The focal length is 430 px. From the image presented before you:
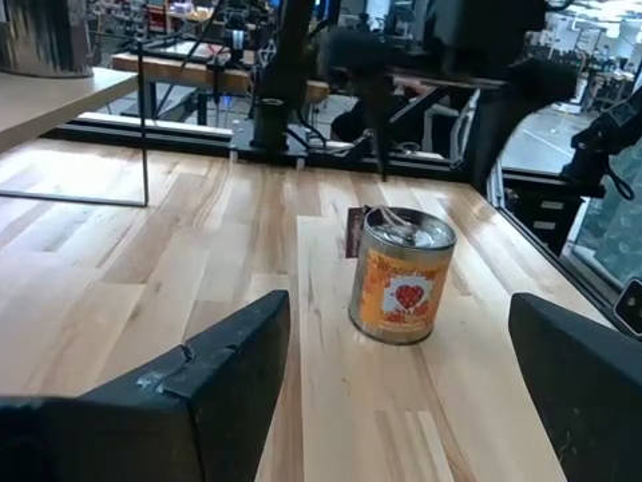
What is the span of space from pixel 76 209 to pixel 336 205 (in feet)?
1.02

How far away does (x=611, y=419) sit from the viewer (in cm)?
6.5

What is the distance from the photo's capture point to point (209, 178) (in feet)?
2.12

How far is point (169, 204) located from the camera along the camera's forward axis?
0.55 m

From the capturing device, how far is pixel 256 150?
2.384 feet

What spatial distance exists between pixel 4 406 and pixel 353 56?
28.9cm

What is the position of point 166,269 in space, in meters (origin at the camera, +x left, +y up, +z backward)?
(0.143, -0.027, -0.421)

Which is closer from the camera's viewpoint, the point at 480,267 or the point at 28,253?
the point at 28,253

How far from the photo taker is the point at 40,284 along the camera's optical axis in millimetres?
381

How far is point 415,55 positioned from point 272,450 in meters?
0.27

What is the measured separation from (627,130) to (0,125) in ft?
2.94

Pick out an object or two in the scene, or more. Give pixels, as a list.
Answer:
- red label (355, 233)

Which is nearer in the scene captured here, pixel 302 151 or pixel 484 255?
pixel 484 255

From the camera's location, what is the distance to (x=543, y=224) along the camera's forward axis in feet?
2.68

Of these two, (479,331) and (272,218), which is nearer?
(479,331)

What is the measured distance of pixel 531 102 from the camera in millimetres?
302

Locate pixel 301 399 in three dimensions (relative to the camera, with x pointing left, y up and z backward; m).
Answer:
(0.013, -0.108, -0.296)

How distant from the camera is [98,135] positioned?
0.73 meters
